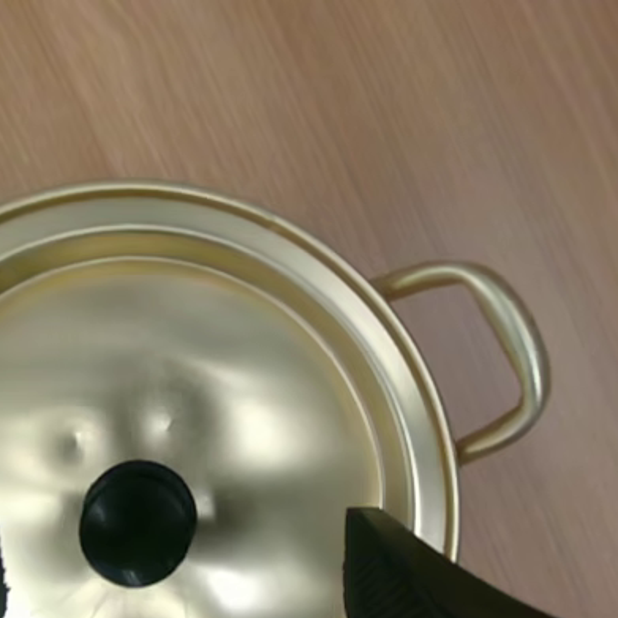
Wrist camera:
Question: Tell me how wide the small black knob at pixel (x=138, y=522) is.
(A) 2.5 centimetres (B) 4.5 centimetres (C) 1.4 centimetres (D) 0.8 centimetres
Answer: (A)

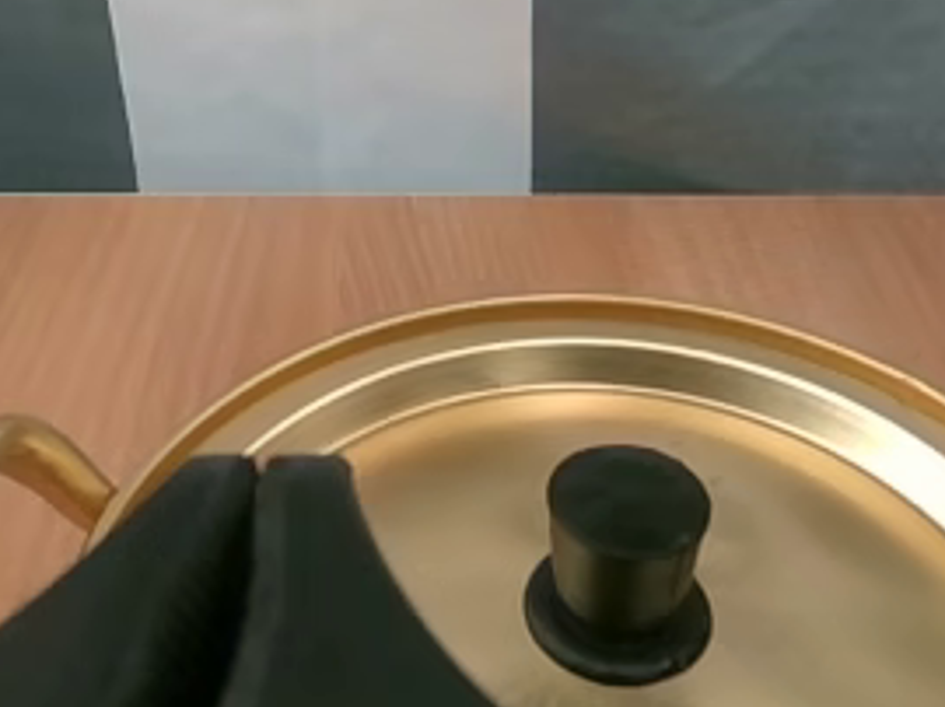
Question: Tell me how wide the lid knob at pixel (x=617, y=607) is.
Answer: 2.3 centimetres

